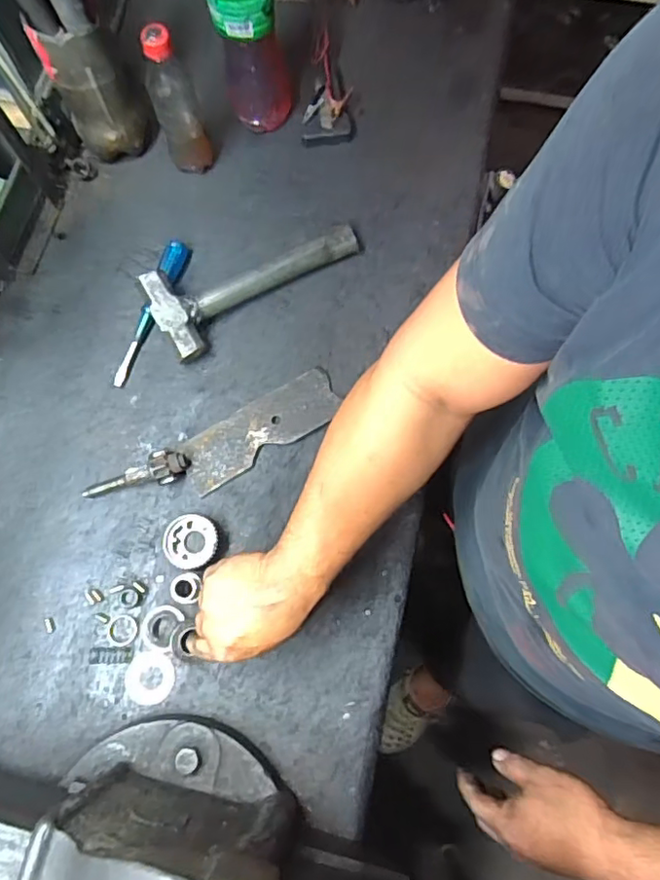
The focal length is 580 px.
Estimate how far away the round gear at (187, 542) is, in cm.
65.2
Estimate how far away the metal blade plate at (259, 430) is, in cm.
69.7
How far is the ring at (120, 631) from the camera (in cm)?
64.1
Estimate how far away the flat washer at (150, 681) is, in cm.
62.8
